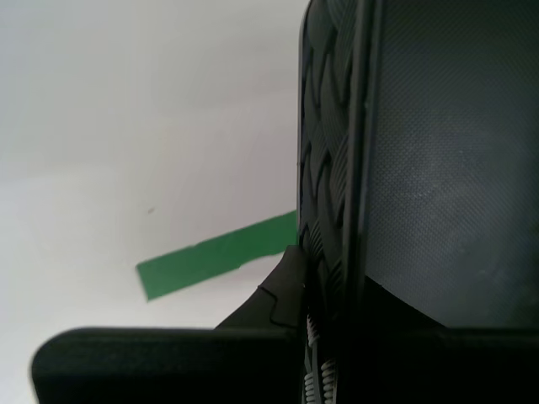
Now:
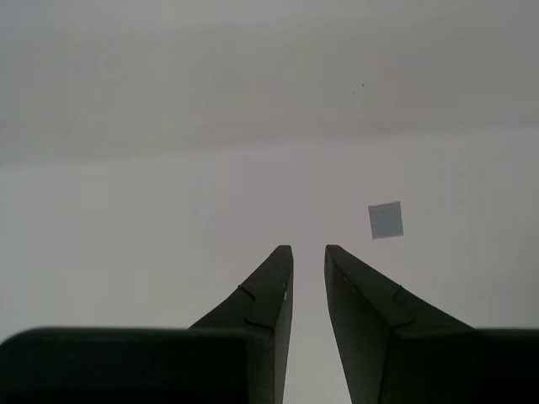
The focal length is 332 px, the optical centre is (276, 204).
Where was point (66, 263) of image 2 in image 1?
out of view
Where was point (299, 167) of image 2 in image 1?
out of view
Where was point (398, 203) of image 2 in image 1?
out of view
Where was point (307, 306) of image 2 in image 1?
out of view
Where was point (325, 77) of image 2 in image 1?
out of view
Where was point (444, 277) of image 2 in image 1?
[30, 101]
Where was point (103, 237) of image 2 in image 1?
out of view
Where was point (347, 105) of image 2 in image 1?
out of view
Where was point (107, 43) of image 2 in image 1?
out of view
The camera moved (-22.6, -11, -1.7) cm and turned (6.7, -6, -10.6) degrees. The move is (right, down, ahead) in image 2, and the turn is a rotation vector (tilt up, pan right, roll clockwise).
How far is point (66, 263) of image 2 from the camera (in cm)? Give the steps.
In image 1: out of view, so can't triangulate
Depth by eye ≈ 24.2 cm
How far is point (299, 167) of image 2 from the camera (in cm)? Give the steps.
In image 1: out of view, so can't triangulate
Depth by eye ≈ 23.0 cm
